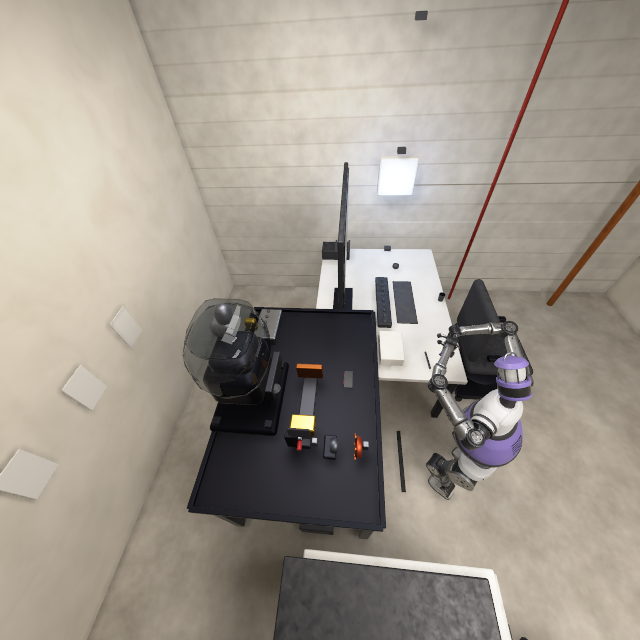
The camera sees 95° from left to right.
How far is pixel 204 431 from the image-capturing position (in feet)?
9.21

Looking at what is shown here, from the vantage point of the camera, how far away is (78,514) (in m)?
1.84

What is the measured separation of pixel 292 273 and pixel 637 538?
3.92 metres

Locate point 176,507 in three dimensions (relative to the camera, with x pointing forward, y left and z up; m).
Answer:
(2.402, 1.183, -1.545)

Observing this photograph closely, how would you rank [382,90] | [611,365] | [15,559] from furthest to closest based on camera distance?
1. [611,365]
2. [382,90]
3. [15,559]

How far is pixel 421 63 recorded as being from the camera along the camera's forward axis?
7.318 feet

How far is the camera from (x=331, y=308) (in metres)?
2.71

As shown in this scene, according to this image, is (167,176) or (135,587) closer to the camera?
(135,587)

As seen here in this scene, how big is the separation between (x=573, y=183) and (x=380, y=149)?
6.161 feet

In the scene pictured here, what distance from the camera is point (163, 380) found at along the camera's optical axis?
8.700 ft

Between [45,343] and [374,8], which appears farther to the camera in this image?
[374,8]

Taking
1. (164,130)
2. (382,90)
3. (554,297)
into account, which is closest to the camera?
(382,90)

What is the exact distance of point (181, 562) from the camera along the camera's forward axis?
216.7 cm

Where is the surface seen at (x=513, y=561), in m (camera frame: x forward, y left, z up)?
(2.073, -1.376, -1.718)

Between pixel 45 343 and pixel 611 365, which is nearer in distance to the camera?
pixel 45 343

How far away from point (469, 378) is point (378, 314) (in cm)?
109.6

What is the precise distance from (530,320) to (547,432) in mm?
1400

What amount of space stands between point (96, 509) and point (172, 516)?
0.59 m

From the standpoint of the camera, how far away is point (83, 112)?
5.865 feet

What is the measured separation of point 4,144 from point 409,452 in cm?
328.1

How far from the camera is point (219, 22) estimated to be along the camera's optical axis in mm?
2157

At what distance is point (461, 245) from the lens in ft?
11.10

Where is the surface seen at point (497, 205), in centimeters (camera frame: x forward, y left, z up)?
(299.8, -182.6, 117.8)
